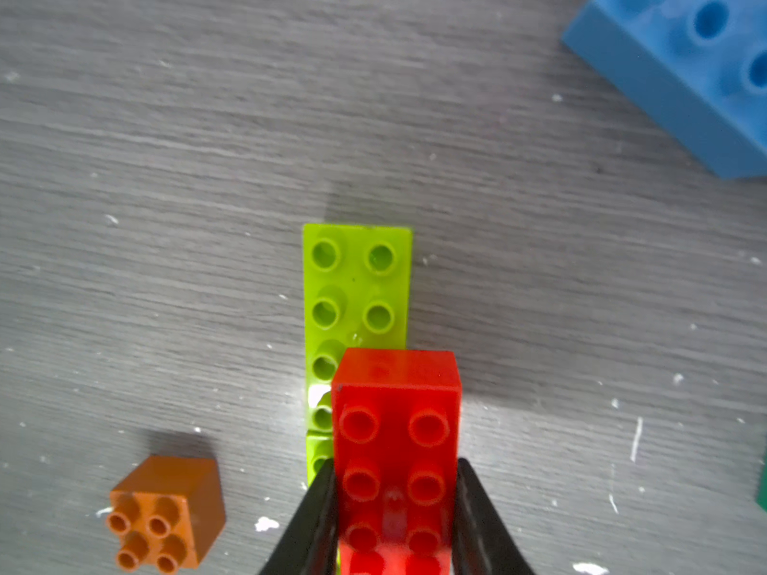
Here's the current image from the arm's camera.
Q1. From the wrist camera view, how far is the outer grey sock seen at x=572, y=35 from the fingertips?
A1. Not in the image.

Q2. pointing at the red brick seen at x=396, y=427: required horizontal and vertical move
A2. Left by 0.001 meters, then up by 0.025 meters.

